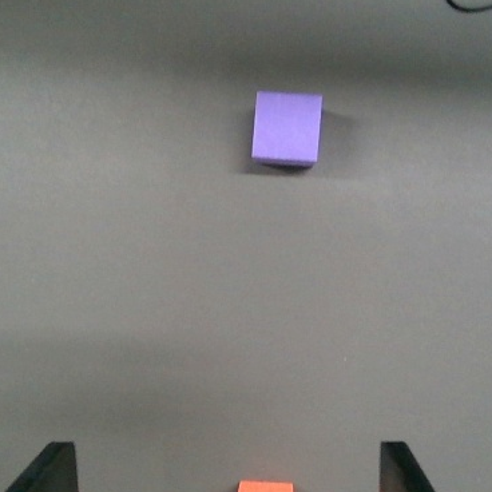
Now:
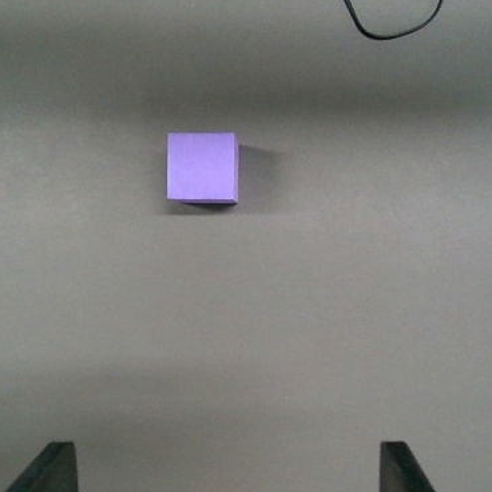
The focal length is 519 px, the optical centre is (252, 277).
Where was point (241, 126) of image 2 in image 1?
[327, 90]
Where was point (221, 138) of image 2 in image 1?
[309, 100]
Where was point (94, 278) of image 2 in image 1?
[166, 231]
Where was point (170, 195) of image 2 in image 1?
[255, 153]
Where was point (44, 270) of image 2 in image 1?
[118, 221]
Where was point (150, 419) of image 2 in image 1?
[211, 370]
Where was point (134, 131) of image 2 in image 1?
[215, 89]
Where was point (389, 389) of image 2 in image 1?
[445, 357]
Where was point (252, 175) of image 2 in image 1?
[330, 140]
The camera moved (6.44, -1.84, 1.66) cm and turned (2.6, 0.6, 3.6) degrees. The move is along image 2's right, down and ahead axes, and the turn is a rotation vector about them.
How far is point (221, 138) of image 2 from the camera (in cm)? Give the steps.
Match in image 1: (309, 100)
Lens distortion: small
Without the rotation = (309, 100) rotated by (-2.6, -0.6, -3.6) degrees = (292, 123)
Parallax in x = 292 - 221 = 71 px
Pixels from centre = 292 - 252 = 40 px
Depth = (focal length * move right - pixels from centre * move ahead) / parallax = (519 * 6.44 - 40 * 1.66) / 71 = (3342.36 - 66.4) / 71 = 3275.96 / 71 = 46.1 cm
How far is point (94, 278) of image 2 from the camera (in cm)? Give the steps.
Match in image 1: (166, 231)
Lens distortion: small
Without the rotation = (166, 231) rotated by (-2.6, -0.6, -3.6) degrees = (159, 260)
Parallax in x = 159 - 94 = 65 px
Pixels from centre = 159 - 252 = -93 px
Depth = (focal length * move right - pixels from centre * move ahead) / parallax = (519 * 6.44 - (-93) * 1.66) / 65 = (3342.36 - (-154.38)) / 65 = 3496.74 / 65 = 53.8 cm
